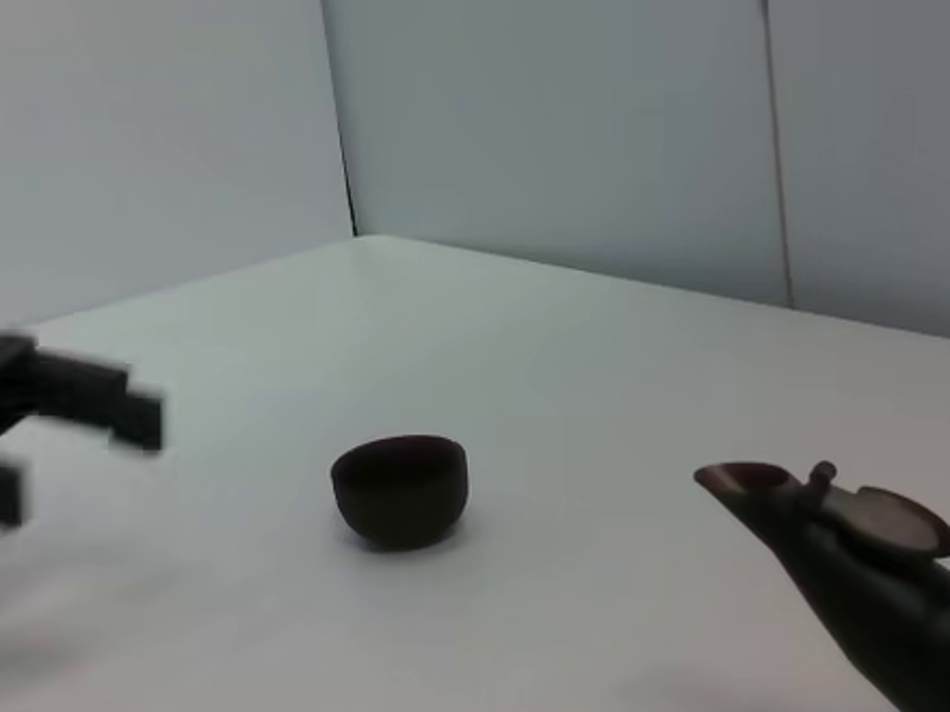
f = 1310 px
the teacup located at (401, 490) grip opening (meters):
0.049
